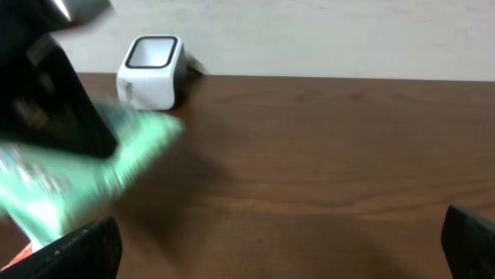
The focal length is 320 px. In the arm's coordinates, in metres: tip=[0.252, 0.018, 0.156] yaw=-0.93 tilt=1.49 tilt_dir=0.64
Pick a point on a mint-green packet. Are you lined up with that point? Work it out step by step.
Mint-green packet: pixel (50, 187)
Going straight down, the gripper lands: below the image
Error right in the image ≈ -0.127 m
Error up in the image ≈ 0.072 m
Image right, in the arm's axes = (cos(yaw), sin(yaw)) = (cos(-0.93), sin(-0.93)) = (0.598, -0.802)
Image up, in the arm's axes = (-sin(yaw), cos(yaw)) = (0.802, 0.598)
Move = error right × image right + error up × image up = -0.127 × (0.598, -0.802) + 0.072 × (0.802, 0.598) = (-0.018, 0.145) m
New position = tip + move = (0.252, 0.018) + (-0.018, 0.145) = (0.234, 0.163) m
Length of the move = √((-0.018)² + 0.145²) = 0.146 m
Lined up (within 0.02 m)? 0.146 ≥ 0.02, so no
